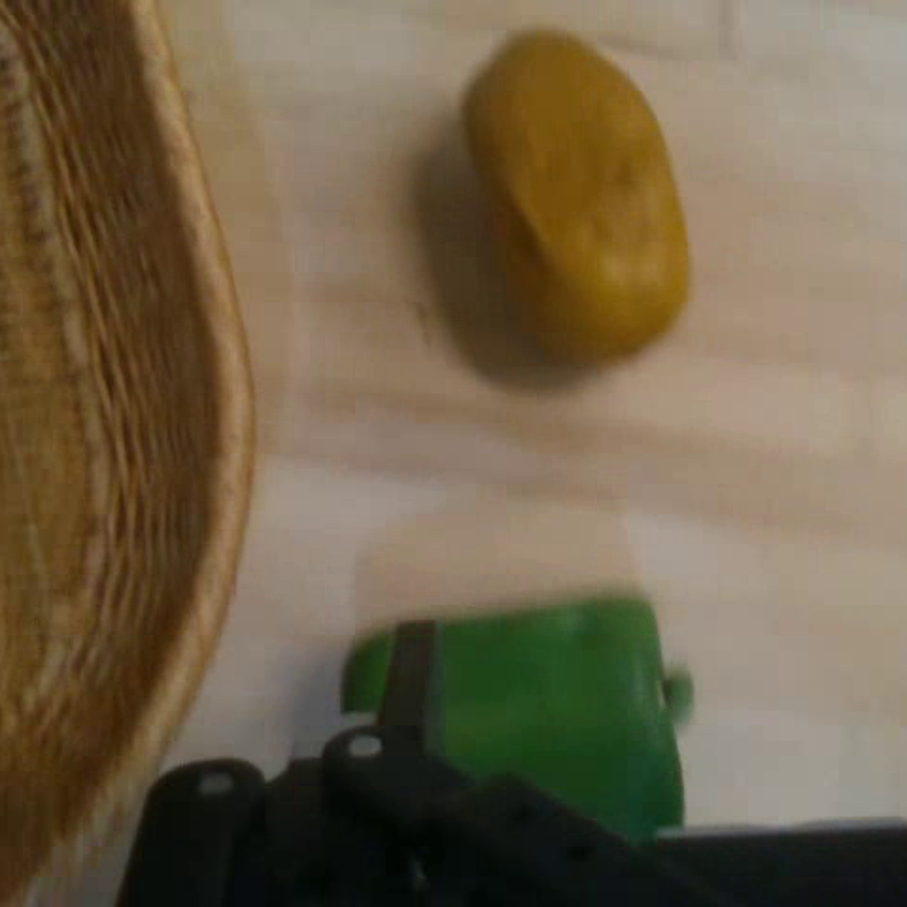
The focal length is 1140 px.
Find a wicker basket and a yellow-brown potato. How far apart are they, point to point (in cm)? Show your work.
Wicker basket: at (23, 475), depth: about 31.3 cm
Yellow-brown potato: at (579, 189), depth: about 29.5 cm
Gap in the image plane: about 16.7 cm
Depth gap = 31.3 - 29.5 = 1.8 cm
Distance = sqrt(gap in the image plane^2 + depth gap^2) = sqrt(16.7^2 + 1.8^2) = 16.8 cm
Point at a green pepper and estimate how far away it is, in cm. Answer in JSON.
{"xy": [533, 709], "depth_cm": 26.8}
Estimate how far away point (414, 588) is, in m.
0.319
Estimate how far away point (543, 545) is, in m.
0.324
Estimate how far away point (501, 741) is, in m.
0.266
